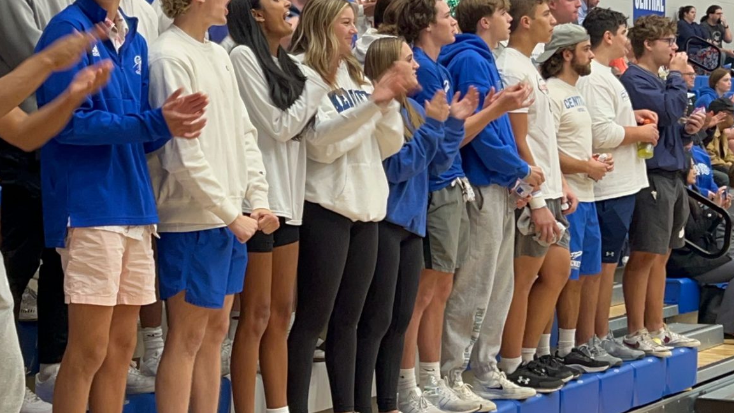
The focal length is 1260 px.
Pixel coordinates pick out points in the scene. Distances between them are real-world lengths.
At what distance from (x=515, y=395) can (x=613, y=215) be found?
1.15 meters

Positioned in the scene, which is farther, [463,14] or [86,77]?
[463,14]

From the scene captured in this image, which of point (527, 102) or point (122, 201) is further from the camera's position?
point (527, 102)

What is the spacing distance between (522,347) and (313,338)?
161 centimetres

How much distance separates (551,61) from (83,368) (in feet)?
9.86

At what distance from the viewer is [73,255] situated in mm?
2984

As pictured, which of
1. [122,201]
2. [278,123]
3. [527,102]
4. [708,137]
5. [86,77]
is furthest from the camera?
[708,137]

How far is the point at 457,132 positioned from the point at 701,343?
133 inches

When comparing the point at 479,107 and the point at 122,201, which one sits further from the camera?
the point at 479,107

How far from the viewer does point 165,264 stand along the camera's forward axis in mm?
3375

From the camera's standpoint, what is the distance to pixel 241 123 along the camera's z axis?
135 inches

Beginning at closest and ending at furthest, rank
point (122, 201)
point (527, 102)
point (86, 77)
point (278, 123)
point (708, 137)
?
point (86, 77) < point (122, 201) < point (278, 123) < point (527, 102) < point (708, 137)

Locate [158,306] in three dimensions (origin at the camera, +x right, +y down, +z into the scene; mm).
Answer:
(-659, 317, 3959)

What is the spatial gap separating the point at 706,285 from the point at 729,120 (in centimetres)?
156

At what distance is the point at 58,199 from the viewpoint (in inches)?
119

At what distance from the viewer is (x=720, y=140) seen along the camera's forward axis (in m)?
8.56

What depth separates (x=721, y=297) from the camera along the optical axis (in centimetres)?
748

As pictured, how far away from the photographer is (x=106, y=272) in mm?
2985

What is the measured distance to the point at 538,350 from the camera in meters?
5.48

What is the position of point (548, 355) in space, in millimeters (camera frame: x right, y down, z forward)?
(759, 622, 5369)

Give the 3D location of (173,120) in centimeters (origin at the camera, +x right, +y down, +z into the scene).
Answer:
(-44, -20, 283)

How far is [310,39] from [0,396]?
66.4 inches

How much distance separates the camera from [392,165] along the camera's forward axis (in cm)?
415
